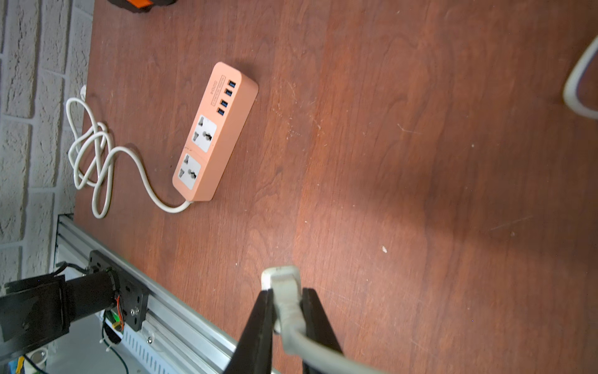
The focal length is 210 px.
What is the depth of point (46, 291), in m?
0.282
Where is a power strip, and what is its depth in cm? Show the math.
Position in the image: (231, 91)
Edges: (187, 200), (239, 71)
Size in the image = sqrt((239 - 187)^2 + (200 - 71)^2) = 139 px
Physical size ≈ 15.6 cm
Distance from the camera = focal length * physical size / size in the image = 210 * 15.6 / 139 = 23.6 cm
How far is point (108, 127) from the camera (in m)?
0.416
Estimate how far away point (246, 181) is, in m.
0.260
